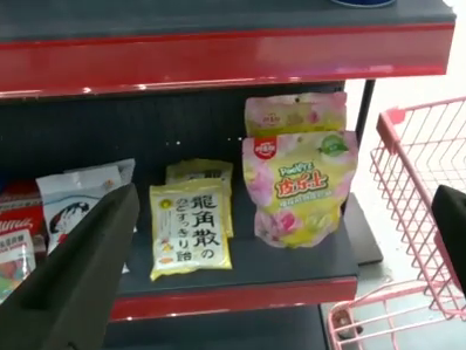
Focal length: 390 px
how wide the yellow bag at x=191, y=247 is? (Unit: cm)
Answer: 12.2 cm
